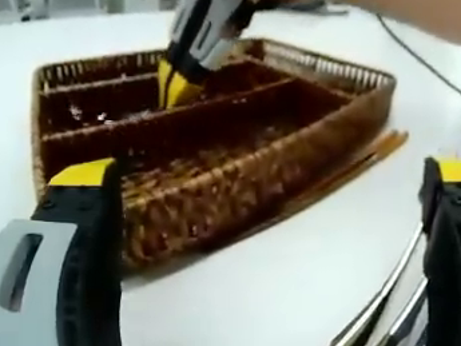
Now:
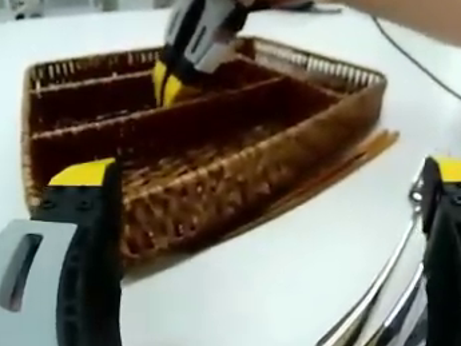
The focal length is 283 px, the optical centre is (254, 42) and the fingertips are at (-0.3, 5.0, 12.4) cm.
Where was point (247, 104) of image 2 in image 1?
[258, 106]
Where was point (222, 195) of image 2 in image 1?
[237, 196]
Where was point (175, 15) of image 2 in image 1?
[181, 13]
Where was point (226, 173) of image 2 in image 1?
[240, 173]
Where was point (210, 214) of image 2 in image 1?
[225, 215]
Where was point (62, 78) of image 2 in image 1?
[70, 79]
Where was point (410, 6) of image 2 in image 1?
[415, 3]
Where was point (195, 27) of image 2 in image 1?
[201, 23]
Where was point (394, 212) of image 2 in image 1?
[404, 212]
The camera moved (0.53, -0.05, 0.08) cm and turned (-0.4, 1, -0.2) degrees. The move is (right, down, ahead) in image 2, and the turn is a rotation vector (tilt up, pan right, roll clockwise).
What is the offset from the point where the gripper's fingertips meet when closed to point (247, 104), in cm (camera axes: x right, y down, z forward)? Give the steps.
In image 1: (258, 106)
Lens distortion: small
Without the rotation = (258, 106) rotated by (0.4, -1, 0.2) degrees = (253, 104)
Parallax in x = 253 − 247 = 6 px, too small to triangulate
Depth ≈ 26.4 cm
Right of the camera = (x − centre x) × depth ÷ focal length = (247 − 254) × 26.4 ÷ 283 = -0.7 cm
Down from the camera = (y − centre y) × depth ÷ focal length = (104 − 42) × 26.4 ÷ 283 = 5.8 cm
Offset = (right, down, depth) − fingertips = (-0.7, 5.8, 26.4) − (-0.3, 5.0, 12.4) = (-0.4, 0.8, 14.0) cm
Between the fingers? no
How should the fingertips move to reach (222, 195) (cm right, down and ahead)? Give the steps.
In image 1: (237, 196)
Lens distortion: significant, but it mostly cancels in the depth
Without the rotation = (237, 196) rotated by (0.4, -1, 0.2) degrees = (232, 194)
Parallax in x = 232 − 222 = 10 px
Pixels from centre = 232 − 254 = -22 px
Depth = (focal length × move right − pixels from centre × move ahead) ÷ parallax = (283 × 0.53 − (-22) × 0.08) ÷ 10 = (149.99 − (-1.76)) ÷ 10 = 151.75 ÷ 10 = 15.2 cm
Right of the camera ≈ -1.9 cm
Down from the camera ≈ 9.2 cm
Offset = (right, down, depth) − fingertips = (-1.9, 9.2, 15.2) − (-0.3, 5.0, 12.4) = (-1.6, 4.2, 2.8) cm
Between the fingers? no
